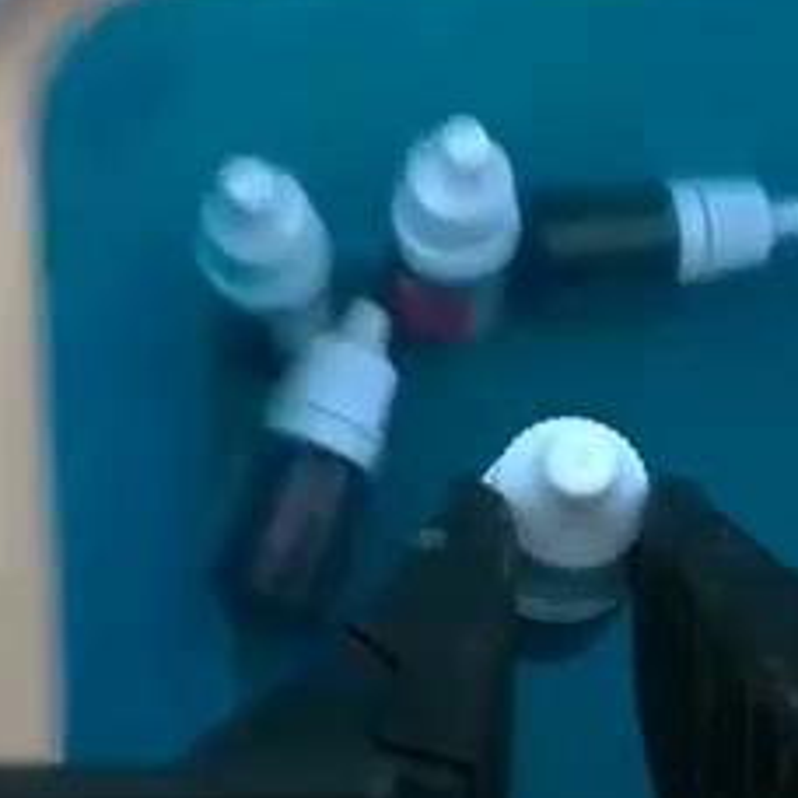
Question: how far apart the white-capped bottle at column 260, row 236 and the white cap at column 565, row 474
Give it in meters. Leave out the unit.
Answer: 0.065

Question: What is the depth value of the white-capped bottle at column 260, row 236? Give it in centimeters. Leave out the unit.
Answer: 14.7

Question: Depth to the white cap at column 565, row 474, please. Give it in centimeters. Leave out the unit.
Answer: 9.9

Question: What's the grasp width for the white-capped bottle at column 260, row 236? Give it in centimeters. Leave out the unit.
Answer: 1.8

